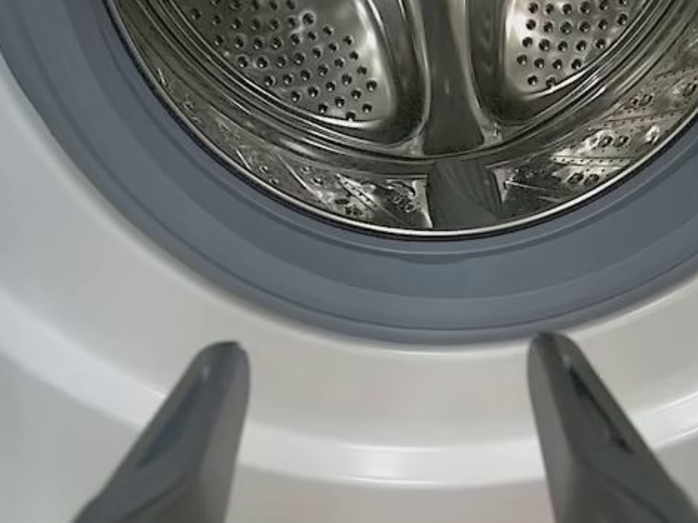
The spot at pixel [685, 185] lies at roughly 30.5 centimeters from the camera.
The spot at pixel [577, 314] appears at a camera distance of 31.2 centimeters.
Relative to the camera, the spot at pixel [340, 255] sits at a depth of 32.5 centimeters.
The distance separating the spot at pixel [458, 262] and the spot at pixel [685, 185] is roughly 10.6 centimeters.
